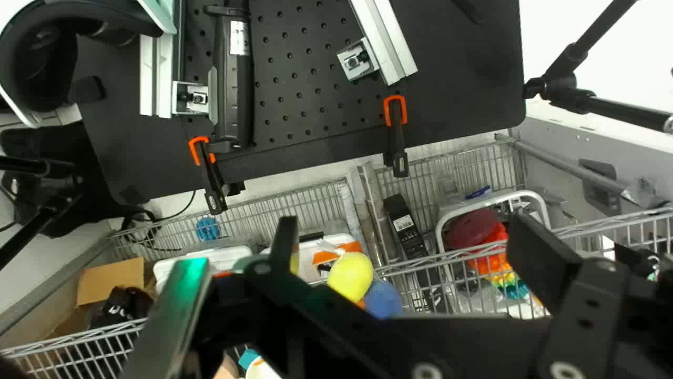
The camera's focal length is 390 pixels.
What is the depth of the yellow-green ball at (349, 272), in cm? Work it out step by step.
Physical span: about 6.3 cm
Edge pixels: (335, 263), (370, 286)
Span in the image = sqrt((370 - 335)^2 + (286 - 263)^2) = 42 px
Depth = focal length * physical span / span in the image = 390 * 6.3 / 42 = 58.5 cm
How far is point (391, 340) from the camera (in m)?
0.07
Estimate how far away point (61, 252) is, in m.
1.15
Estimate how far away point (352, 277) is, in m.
0.58
